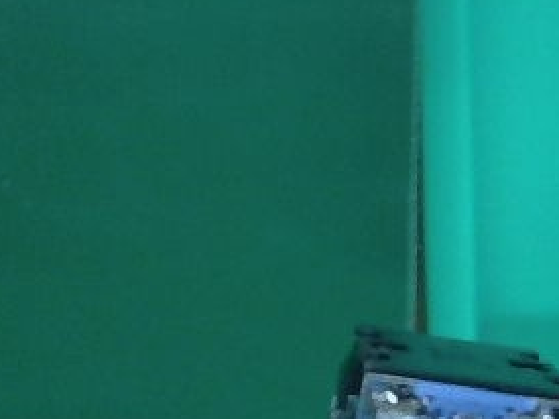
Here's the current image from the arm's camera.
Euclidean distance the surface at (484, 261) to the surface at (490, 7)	3 in.
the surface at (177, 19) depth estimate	8 in.
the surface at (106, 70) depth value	8 in.
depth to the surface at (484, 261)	12 in.
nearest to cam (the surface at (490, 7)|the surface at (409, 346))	The surface at (409, 346).
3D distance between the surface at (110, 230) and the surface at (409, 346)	3 in.
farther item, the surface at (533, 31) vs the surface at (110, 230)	The surface at (533, 31).
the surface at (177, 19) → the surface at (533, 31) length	5 in.
